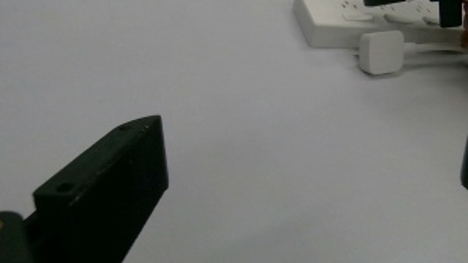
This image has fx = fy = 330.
- When handing tools across in bottom-to-top image order, which of the strip or the plug block at x=380, y=52 passes over last?
- the strip
- If this photo were mirrored left to right, would the strip end up on the left half?
- yes
- If the strip were slid sideways to the farther side edge of the photo, which edge would it reach, right or left?
- left
